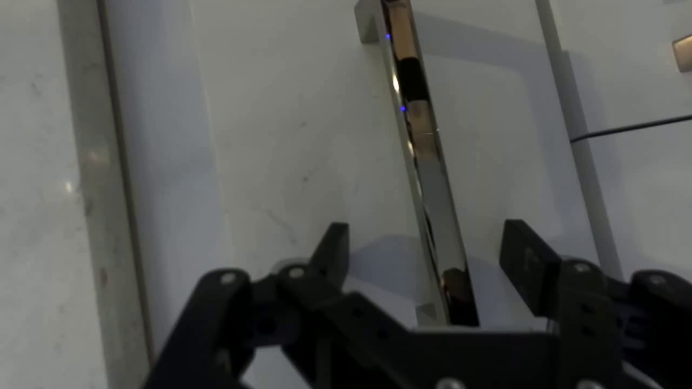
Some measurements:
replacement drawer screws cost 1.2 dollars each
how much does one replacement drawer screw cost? one replacement drawer screw costs 1.2 dollars.
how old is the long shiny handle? i can't tell how old the handle is from a photo.
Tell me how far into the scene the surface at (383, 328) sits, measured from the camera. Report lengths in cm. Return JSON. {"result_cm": 8.8}
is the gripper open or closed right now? it's open
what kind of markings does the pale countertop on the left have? it has faint greyish speckles and mottling.
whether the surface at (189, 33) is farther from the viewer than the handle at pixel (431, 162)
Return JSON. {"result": true}
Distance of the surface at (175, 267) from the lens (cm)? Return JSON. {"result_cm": 16.9}
